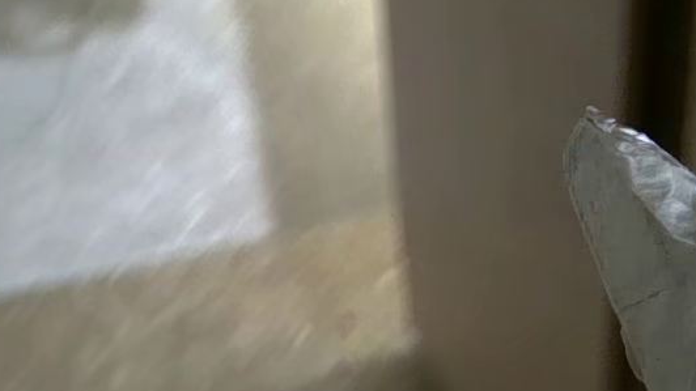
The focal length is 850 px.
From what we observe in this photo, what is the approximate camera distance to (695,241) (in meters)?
0.093

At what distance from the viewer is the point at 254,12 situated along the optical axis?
76.1cm

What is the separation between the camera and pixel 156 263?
0.842 m

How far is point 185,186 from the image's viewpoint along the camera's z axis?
82.7 centimetres

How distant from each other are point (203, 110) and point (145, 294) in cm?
18.5

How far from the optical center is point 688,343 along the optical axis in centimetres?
9.1

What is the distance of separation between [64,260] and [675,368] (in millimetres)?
802

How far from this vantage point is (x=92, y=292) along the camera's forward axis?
806mm

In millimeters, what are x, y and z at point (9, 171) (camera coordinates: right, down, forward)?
(-323, -23, 768)

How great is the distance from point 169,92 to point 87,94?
7.7 centimetres

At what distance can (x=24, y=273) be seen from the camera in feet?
2.691

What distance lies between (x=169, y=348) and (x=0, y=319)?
0.555 ft

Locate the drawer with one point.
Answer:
(510, 46)

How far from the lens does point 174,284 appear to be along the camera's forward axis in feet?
2.659

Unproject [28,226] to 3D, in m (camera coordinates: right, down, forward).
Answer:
(-0.317, 0.031, 0.800)
